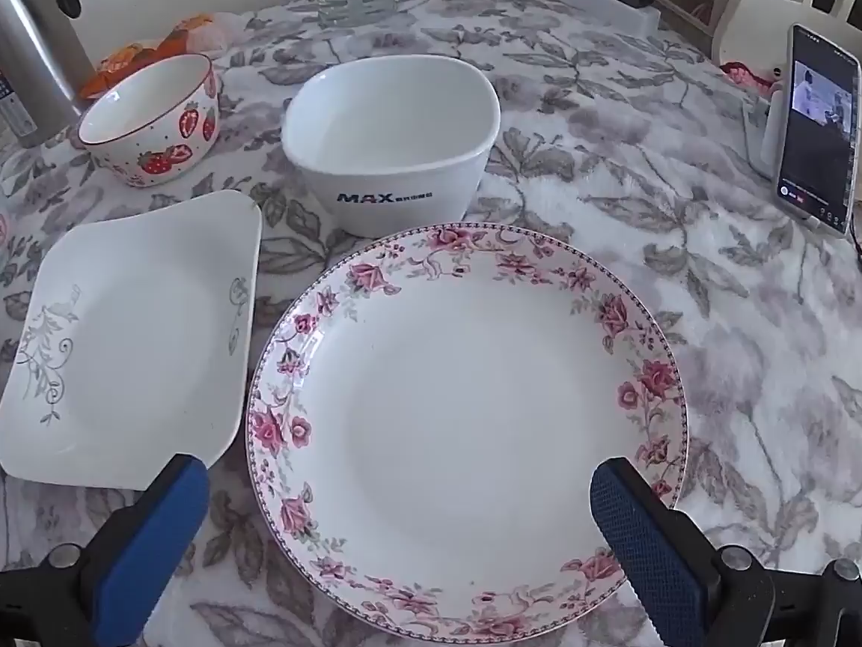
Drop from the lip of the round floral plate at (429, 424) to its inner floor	0.025 meters
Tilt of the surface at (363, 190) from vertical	12°
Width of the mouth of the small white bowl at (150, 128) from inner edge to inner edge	0.105 meters
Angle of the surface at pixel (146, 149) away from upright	12°
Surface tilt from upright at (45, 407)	58°
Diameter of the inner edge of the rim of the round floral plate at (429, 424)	0.170 meters
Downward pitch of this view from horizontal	61°
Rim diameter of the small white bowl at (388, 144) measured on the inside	0.105 meters
